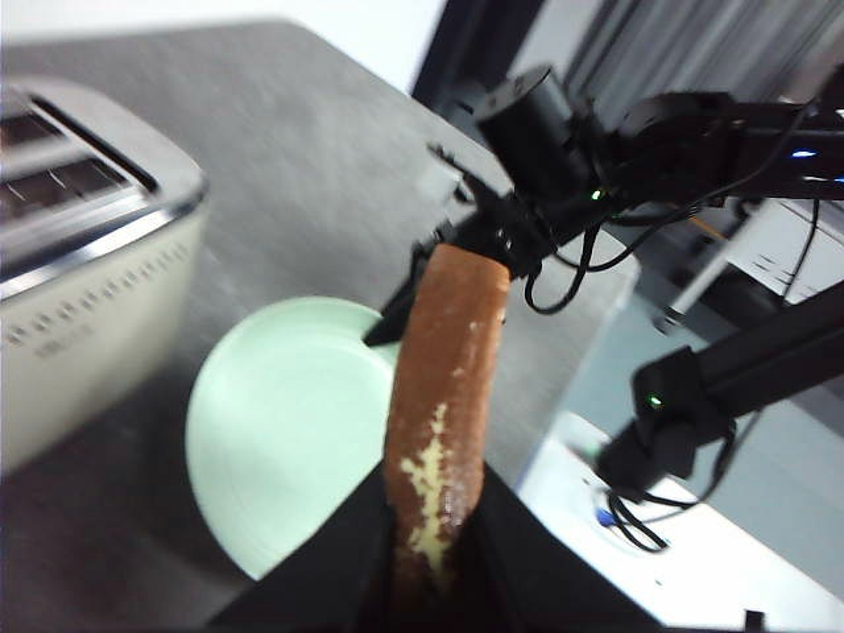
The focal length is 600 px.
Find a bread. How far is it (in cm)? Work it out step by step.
Location: (442, 383)
Edge pixels: (415, 600), (463, 250)
Span in pixels = sqrt((463 - 415)^2 + (600 - 250)^2) = 353 px
Actual span: about 5.3 cm
Depth = focal length * actual span / span in pixels = 600 * 5.3 / 353 = 9.0 cm
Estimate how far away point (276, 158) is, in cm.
77.9
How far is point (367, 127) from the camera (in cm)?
94.2
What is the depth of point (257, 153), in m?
0.770
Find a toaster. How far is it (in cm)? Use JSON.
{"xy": [79, 292], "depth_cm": 31.6}
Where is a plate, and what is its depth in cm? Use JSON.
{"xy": [284, 437], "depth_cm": 41.4}
